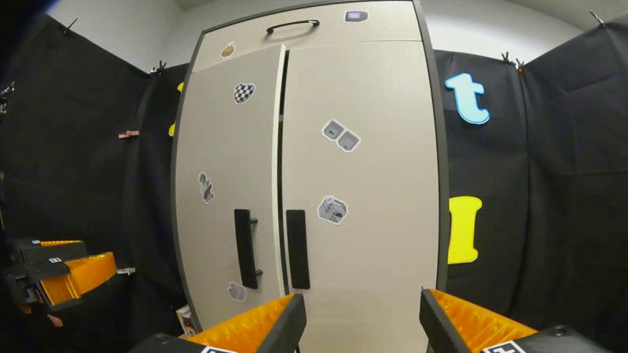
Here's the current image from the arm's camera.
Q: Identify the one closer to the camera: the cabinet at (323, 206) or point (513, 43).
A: That's the cabinet at (323, 206).
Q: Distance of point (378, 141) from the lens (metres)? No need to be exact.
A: I'd estimate 0.37 metres.
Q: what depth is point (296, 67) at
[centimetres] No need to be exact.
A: Depth: 41 centimetres.
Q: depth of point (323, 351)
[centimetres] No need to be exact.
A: Maybe 38 centimetres.
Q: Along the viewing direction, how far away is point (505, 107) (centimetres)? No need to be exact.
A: About 86 centimetres.
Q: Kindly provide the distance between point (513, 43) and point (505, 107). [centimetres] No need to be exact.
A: roughly 67 centimetres
